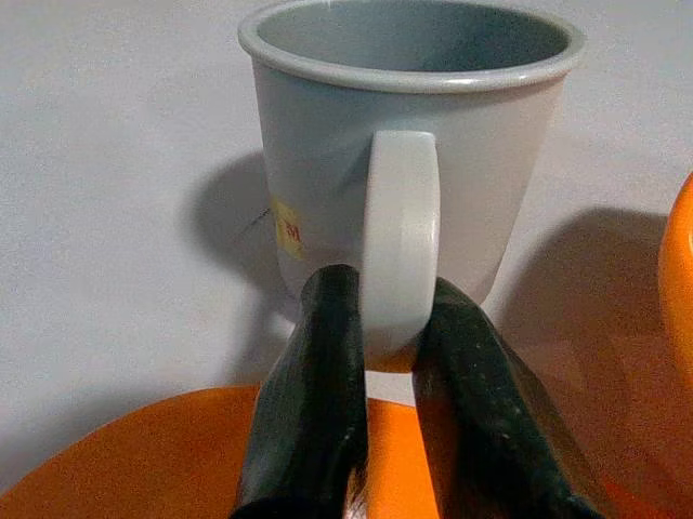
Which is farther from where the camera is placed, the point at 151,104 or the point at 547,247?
the point at 151,104

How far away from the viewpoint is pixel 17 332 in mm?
134

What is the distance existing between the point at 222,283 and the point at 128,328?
0.032 m

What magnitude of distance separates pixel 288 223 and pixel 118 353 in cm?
6.4

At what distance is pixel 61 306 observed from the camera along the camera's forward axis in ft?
0.460

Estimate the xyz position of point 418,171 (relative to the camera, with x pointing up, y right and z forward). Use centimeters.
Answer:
(1.6, 1.3, 8.3)

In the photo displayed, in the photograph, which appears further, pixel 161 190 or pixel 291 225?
pixel 161 190

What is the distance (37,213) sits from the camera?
16.9 centimetres

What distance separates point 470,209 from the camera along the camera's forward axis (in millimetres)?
113

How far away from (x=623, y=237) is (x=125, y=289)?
0.184 meters

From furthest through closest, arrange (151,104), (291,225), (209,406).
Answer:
(151,104), (291,225), (209,406)

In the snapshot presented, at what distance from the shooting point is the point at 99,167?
188 millimetres

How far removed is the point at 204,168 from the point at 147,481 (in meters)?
0.128

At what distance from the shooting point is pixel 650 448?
116 millimetres

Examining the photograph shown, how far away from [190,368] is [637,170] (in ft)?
0.667

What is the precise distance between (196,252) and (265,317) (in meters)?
0.039

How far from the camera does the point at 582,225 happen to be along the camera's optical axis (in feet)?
0.566

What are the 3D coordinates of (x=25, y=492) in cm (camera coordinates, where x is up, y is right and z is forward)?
(-5.0, -6.8, 9.3)

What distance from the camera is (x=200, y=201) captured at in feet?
0.572

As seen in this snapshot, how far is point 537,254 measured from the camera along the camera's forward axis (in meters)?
0.162

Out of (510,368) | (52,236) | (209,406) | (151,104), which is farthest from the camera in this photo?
(151,104)

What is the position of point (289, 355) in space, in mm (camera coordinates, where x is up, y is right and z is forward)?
(-15, -9, 66)

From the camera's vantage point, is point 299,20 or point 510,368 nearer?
point 510,368
